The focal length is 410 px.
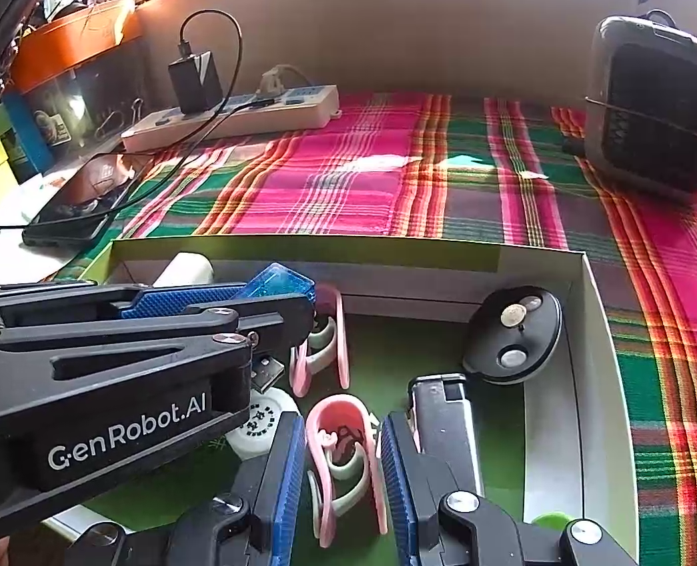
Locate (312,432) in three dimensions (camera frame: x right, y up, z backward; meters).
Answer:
(-0.012, -0.048, -0.126)

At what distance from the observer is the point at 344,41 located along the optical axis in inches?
17.94

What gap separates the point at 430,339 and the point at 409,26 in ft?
1.372

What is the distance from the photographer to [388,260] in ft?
0.575

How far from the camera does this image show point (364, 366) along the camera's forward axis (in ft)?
0.542

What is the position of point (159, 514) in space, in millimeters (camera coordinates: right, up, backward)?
(-71, -84, -123)

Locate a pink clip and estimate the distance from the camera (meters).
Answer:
[341,462], 0.125 meters

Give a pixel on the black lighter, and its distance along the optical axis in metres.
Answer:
(445, 422), 0.131 metres

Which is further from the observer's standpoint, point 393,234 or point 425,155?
point 425,155

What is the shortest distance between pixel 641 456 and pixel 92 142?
68.6 centimetres

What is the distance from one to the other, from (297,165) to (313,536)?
0.272m

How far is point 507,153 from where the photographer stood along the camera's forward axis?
308 mm

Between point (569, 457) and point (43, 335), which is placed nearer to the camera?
point (43, 335)

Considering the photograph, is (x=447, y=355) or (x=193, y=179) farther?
(x=193, y=179)

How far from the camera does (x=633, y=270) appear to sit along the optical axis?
19.4cm

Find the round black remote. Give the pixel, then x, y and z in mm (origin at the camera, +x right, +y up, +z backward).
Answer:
(515, 335), at (63, -19, -145)

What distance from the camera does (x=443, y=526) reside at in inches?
2.81

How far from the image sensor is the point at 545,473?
121mm

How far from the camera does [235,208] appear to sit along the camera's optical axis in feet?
0.909

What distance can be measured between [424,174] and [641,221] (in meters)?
0.160
